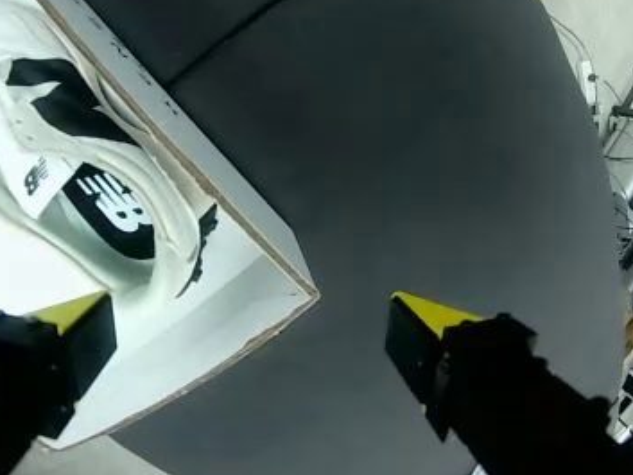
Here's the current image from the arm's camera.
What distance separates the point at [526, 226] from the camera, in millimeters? 376 mm
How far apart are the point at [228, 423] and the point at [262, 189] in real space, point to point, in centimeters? 28.3 cm
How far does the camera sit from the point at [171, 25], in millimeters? 233 mm
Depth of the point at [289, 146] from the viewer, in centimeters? 28.8 cm
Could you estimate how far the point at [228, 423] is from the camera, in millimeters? 396 mm
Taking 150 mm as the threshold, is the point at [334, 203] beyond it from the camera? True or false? true
